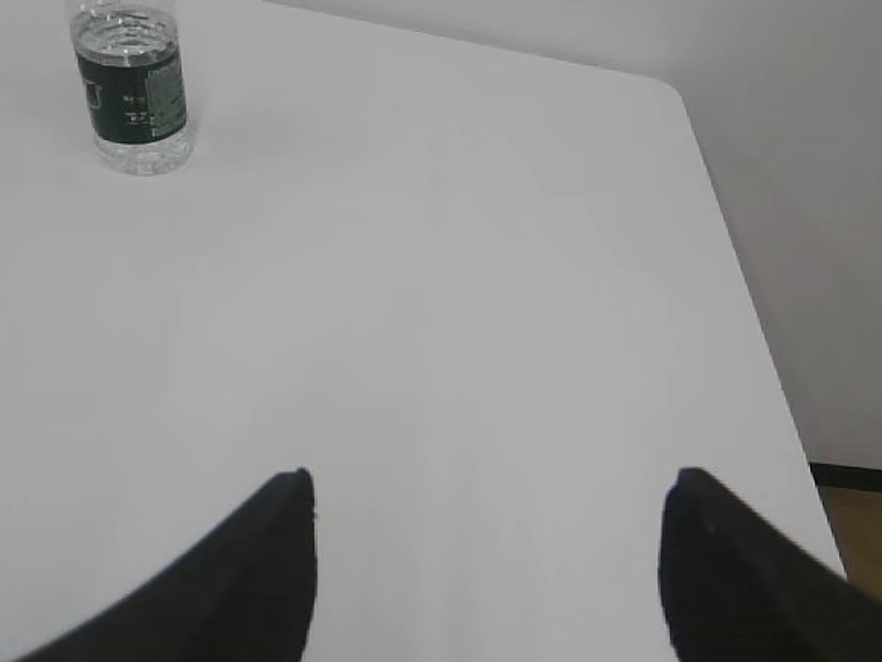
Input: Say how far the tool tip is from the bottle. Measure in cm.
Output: 43.6
